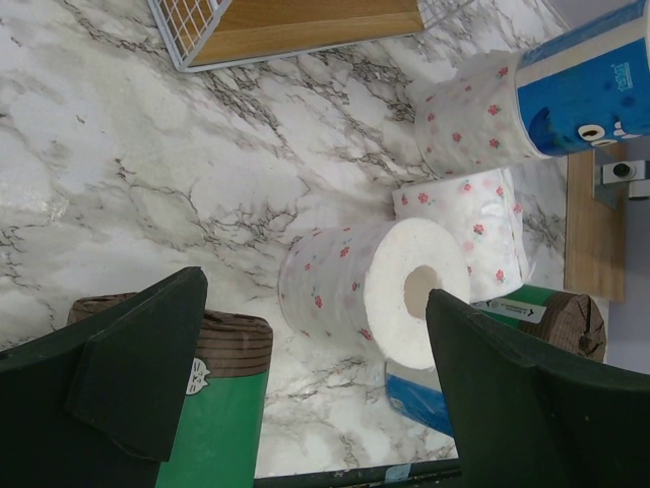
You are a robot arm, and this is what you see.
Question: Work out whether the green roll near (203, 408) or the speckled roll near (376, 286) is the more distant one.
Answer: The speckled roll.

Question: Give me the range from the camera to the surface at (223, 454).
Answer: Around 20.9 centimetres.

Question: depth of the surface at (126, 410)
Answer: Around 9.3 centimetres.

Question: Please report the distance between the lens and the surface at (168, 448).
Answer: Around 11.6 centimetres.

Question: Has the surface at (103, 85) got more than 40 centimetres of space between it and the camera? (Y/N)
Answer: N.

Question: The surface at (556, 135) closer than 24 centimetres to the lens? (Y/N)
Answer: N.

